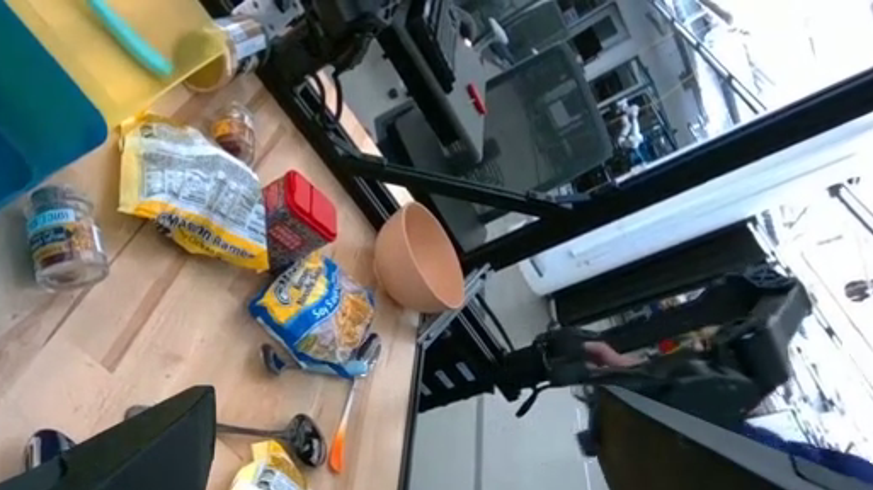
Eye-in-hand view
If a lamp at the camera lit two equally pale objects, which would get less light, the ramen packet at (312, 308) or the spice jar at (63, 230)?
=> The ramen packet.
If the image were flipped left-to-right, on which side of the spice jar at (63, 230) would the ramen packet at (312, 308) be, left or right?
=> Left.
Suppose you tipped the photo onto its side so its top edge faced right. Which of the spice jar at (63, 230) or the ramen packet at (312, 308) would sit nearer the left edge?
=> The ramen packet.
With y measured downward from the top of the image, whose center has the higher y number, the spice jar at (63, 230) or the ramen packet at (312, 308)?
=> The ramen packet.
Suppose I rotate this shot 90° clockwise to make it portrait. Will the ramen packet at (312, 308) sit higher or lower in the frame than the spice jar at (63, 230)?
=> Lower.
